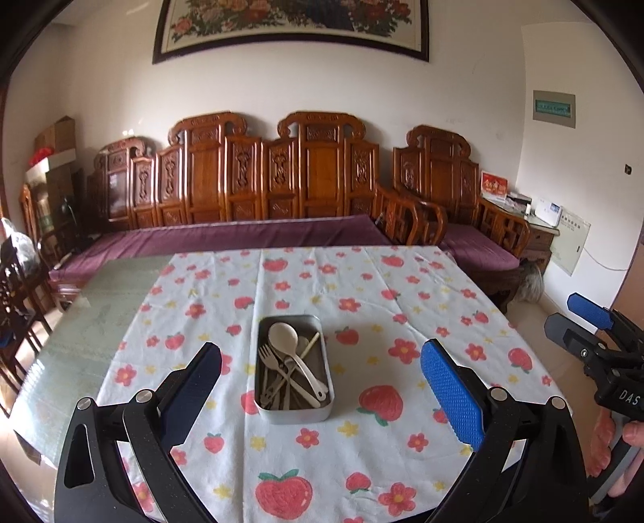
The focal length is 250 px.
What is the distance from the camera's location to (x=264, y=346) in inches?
17.01

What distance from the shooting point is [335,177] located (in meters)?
1.389

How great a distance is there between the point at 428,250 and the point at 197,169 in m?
1.335

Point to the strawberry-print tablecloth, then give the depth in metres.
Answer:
(362, 463), 0.287 metres

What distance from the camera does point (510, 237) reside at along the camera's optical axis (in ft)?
3.999

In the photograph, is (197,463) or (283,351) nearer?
(197,463)

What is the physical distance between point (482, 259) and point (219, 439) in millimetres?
1282

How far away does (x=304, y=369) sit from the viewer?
410 millimetres

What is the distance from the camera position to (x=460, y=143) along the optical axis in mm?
1362

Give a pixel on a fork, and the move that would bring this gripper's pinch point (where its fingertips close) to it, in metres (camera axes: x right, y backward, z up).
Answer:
(269,358), offset (-0.095, -0.295, -0.120)

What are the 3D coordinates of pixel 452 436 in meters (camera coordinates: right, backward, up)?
(0.223, -0.309, -0.277)

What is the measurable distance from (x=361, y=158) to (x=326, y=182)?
0.265 meters

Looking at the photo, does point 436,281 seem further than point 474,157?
No

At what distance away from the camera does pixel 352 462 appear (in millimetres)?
288

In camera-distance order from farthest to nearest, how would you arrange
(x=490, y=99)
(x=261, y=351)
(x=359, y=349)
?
(x=490, y=99), (x=359, y=349), (x=261, y=351)

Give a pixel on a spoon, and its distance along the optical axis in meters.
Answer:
(284, 336), 0.468 meters

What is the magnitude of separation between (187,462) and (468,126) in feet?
7.065

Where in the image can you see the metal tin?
[293, 406]

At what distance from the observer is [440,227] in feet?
3.219

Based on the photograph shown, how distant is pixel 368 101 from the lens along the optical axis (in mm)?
1247

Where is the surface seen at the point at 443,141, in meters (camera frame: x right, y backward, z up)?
(0.825, -1.358, 0.894)
